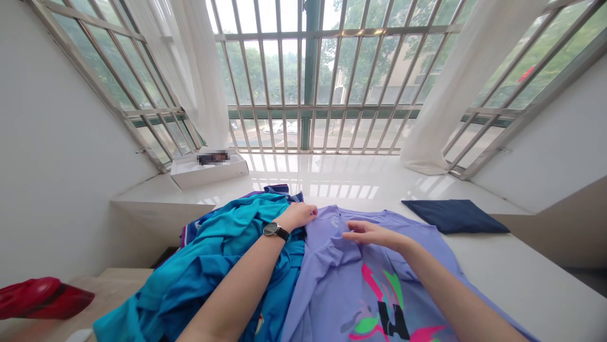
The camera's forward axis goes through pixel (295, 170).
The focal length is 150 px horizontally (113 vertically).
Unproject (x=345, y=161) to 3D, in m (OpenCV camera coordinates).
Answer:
(0.411, -0.101, 1.212)

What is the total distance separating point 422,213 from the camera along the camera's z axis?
1.545 ft

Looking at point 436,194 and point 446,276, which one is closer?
point 446,276

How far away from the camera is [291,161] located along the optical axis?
1.258m

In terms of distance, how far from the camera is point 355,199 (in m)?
1.495

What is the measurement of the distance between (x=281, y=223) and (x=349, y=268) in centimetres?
20.1

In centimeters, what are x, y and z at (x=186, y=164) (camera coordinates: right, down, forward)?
(-63.7, -4.6, 85.9)

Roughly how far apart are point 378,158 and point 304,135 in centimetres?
62.1

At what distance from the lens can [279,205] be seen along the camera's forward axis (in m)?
0.439

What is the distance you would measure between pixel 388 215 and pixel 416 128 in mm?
771

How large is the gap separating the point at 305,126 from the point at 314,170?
0.486 m

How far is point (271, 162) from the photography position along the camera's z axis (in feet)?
4.207

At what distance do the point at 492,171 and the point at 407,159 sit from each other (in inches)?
13.21

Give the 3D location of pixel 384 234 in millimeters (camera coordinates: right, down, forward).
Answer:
(191, 180, 314)

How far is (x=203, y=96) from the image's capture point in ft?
2.657

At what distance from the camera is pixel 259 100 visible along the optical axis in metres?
0.929

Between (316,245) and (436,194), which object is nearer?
(316,245)

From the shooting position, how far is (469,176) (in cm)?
76.6

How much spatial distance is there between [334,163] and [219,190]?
0.880 m

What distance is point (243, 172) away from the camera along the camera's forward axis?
87.0 cm
